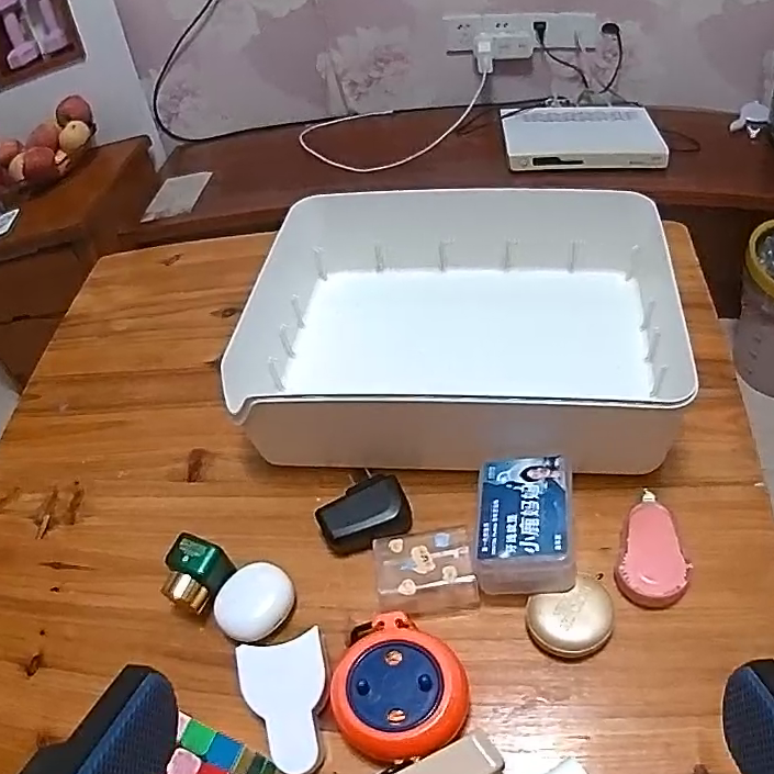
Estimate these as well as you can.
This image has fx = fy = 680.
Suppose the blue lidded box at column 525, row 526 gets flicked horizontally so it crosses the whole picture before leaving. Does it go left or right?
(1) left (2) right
(1)
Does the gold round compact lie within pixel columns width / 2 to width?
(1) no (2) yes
(2)
